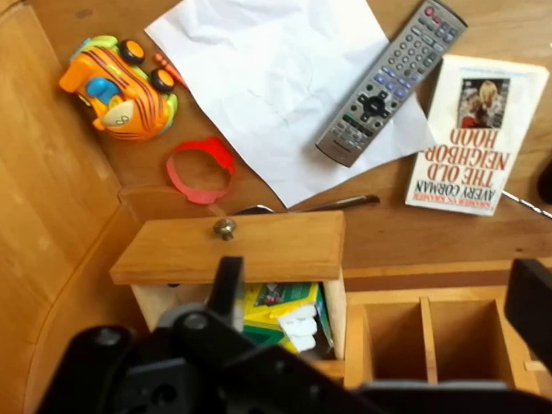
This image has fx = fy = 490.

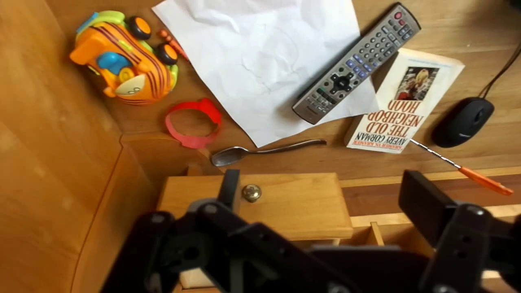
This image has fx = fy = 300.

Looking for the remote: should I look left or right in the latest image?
right
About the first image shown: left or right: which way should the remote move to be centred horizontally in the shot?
left
